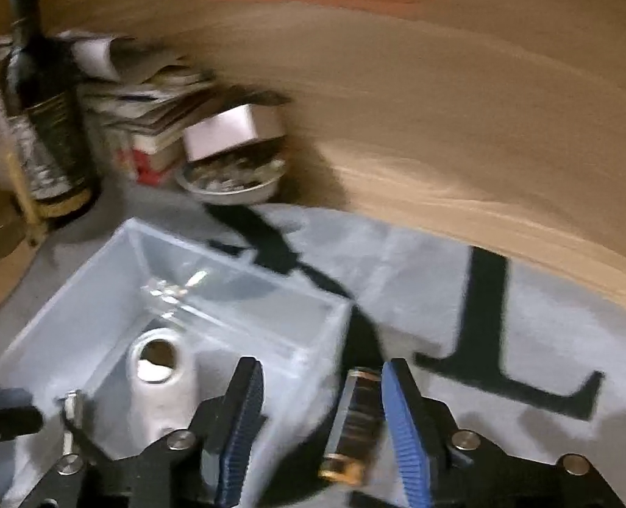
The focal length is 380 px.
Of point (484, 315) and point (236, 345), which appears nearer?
point (236, 345)

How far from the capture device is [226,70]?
1.201 ft

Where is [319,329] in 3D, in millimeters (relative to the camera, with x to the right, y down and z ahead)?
(4, 45, 221)

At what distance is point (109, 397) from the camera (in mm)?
223

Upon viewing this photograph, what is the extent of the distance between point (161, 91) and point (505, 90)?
304 millimetres

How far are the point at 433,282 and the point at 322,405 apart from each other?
14.9 centimetres

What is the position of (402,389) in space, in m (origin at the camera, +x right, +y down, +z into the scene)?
(0.024, 0.037, 0.096)

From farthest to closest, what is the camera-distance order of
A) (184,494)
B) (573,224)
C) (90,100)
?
(573,224), (90,100), (184,494)

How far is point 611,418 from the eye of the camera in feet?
0.710

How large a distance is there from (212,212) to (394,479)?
0.270m

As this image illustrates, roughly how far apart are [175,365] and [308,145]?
271mm

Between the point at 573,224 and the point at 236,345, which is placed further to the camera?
the point at 573,224

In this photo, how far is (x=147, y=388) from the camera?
7.70 inches

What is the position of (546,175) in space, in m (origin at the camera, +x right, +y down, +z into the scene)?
(0.225, -0.080, 0.310)

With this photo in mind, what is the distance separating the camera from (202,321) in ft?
0.888

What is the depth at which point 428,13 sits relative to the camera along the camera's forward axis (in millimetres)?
265

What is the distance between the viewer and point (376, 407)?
9.03 inches

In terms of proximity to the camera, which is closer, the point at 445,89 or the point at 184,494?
the point at 184,494

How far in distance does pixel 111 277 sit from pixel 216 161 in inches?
6.30

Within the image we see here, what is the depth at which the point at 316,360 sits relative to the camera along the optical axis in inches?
7.55

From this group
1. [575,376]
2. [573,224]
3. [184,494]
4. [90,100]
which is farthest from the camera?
[573,224]

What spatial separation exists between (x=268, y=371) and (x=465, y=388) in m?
0.144

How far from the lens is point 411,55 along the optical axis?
296 millimetres
